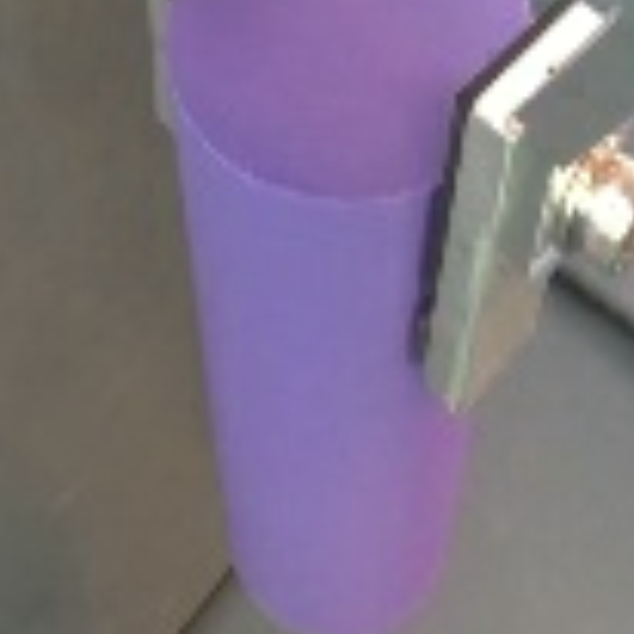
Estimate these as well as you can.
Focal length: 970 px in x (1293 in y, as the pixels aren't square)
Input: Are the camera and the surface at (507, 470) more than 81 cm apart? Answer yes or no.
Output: No
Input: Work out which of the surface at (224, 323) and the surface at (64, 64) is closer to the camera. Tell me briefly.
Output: The surface at (224, 323), I think.
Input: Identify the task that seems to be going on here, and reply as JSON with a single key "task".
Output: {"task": "gripping or handling a purple cylindrical object"}
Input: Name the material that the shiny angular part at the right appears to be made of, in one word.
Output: Metal
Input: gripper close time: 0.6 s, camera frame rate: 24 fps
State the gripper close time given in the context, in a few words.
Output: 0.6 s
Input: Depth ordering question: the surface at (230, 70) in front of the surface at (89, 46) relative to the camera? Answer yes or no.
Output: Yes
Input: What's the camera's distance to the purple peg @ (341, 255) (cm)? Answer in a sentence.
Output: Its depth is about 13.0 cm.
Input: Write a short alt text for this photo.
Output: Blurry close-up of a purple cylinder beside a shiny angular part
